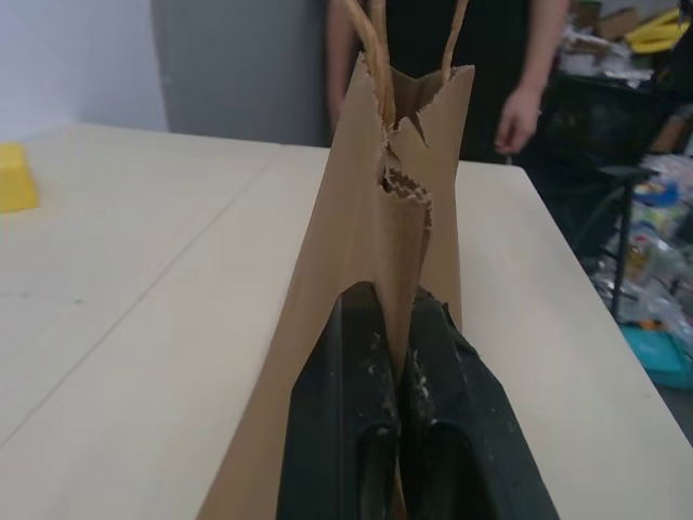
Could you work out the distance between the surface at (46,381) and the person at (519,109)? Use a full sentence.
=> The actual distance between the surface at (46,381) and the person at (519,109) is close to 0.863 m.
Which of the person at (519,109) and the surface at (180,276) is the camera farther from? Use a full sentence.
=> Of the person at (519,109) and the surface at (180,276), the more distant from the viewpoint is the person at (519,109).
How much further away from here is the surface at (133,296) than the surface at (46,381)? Use a full sentence.
=> The camera's distance to the surface at (133,296) is greater than its distance to the surface at (46,381) by 0.080 m.
which one closer to camera, the surface at (485,406) or the surface at (20,184)? Use a full sentence.
=> Weighing the surface at (485,406) against the surface at (20,184) for camera distance, the nearer is the surface at (485,406).
